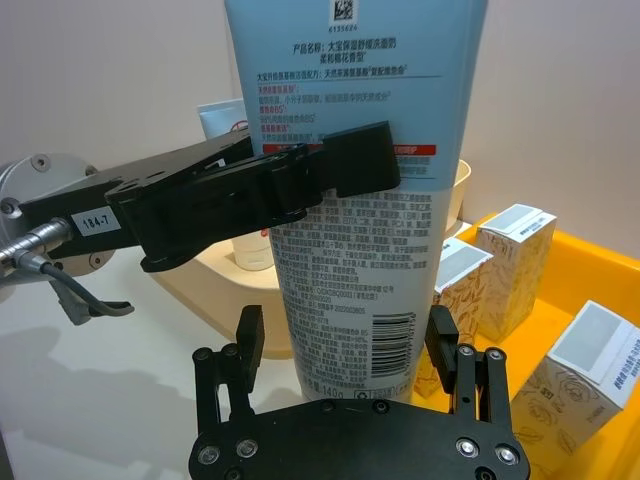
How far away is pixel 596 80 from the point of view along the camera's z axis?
14.09 inches

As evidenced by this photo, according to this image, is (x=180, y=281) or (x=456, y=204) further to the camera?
(x=456, y=204)

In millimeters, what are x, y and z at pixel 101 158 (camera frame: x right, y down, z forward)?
(-360, -133, 637)

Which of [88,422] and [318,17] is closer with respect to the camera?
[318,17]

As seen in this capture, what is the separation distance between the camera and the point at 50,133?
1.866 ft

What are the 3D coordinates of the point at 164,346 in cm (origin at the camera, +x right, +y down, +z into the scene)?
(-13.5, 9.2, 33.7)

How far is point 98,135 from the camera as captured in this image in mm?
619

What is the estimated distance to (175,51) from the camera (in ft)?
2.171

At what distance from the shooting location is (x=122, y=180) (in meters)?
0.130

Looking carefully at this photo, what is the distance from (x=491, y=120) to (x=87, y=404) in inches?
18.68

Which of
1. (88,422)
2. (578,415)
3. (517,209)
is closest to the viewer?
(578,415)

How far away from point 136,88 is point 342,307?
0.640 m

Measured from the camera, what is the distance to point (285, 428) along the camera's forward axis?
11.5cm

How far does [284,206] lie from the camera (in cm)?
12.0

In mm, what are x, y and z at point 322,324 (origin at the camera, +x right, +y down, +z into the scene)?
(0, 31, 145)

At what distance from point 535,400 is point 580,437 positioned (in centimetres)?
2.3

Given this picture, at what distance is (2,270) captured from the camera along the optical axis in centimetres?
12.5

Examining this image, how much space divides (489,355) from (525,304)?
0.226 meters

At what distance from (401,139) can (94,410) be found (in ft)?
0.981

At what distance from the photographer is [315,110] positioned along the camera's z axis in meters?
0.115

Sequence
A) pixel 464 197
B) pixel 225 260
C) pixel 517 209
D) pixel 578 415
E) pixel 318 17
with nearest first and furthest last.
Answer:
pixel 318 17
pixel 578 415
pixel 517 209
pixel 225 260
pixel 464 197

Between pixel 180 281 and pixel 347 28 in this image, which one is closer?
pixel 347 28

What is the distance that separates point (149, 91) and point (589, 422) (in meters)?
0.711
